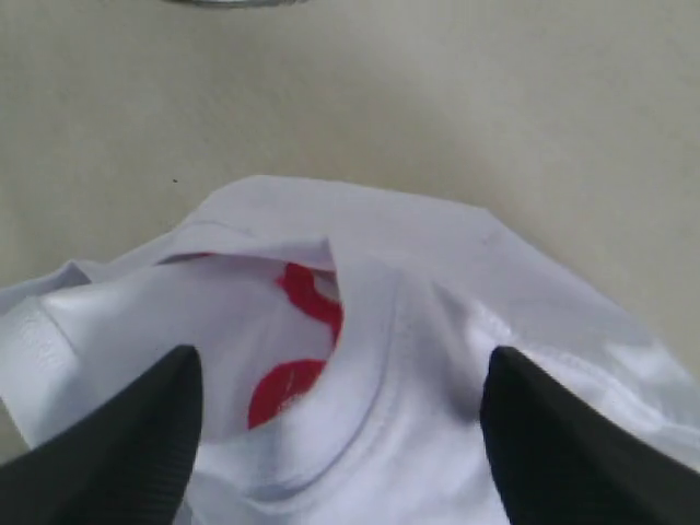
From the camera's viewpoint, the farther of pixel column 210, row 60 and pixel column 601, row 445 is pixel column 210, row 60.
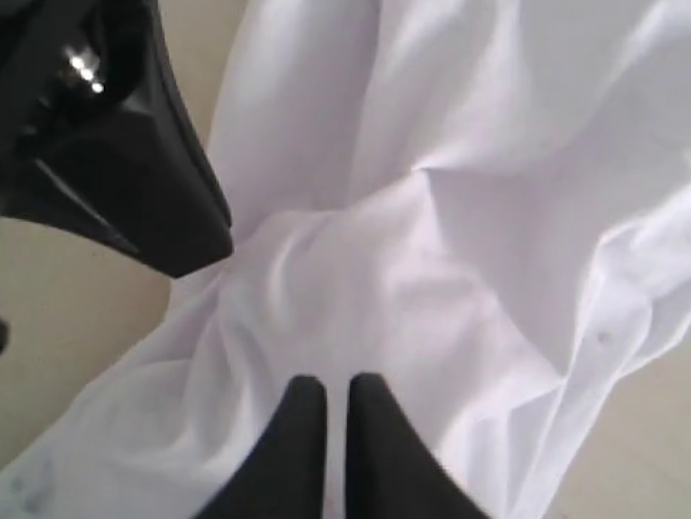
From the camera's viewpoint, the farther of pixel column 81, row 368 and pixel column 215, row 229 is pixel column 81, row 368.
